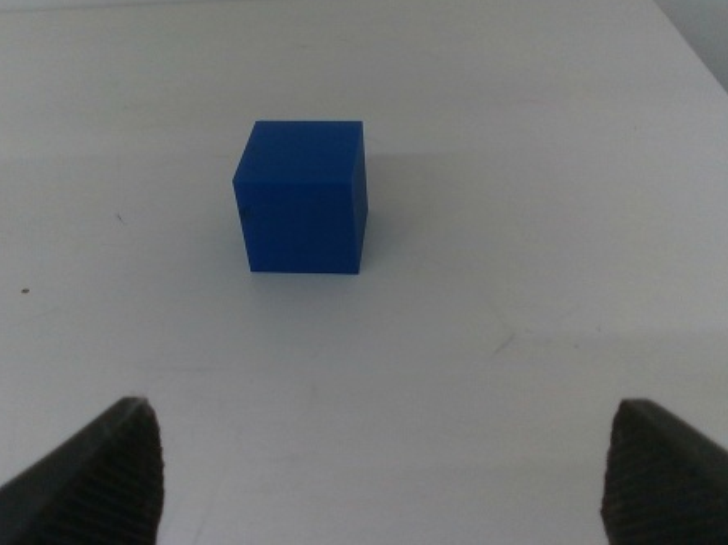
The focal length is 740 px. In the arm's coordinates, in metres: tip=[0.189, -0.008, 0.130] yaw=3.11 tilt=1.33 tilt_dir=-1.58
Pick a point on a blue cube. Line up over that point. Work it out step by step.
Blue cube: pixel (300, 197)
Going straight down, the gripper lands: below the image
Error right in the image ≈ -0.031 m
Error up in the image ≈ 0.190 m
Image right, in the arm's axes = (cos(yaw), sin(yaw)) = (cos(3.11), sin(3.11)) = (-1.000, 0.032)
Image up, in the arm's axes = (-sin(yaw), cos(yaw)) = (-0.032, -1.000)
Move = error right × image right + error up × image up = -0.031 × (-1.000, 0.032) + 0.190 × (-0.032, -1.000) = (0.025, -0.191) m
New position = tip + move = (0.189, -0.008) + (0.025, -0.191) = (0.214, -0.199) m
Length of the move = √(0.025² + (-0.191)²) = 0.193 m
Lined up to begin with (within 0.02 m)? 0.193 ≥ 0.02, so no
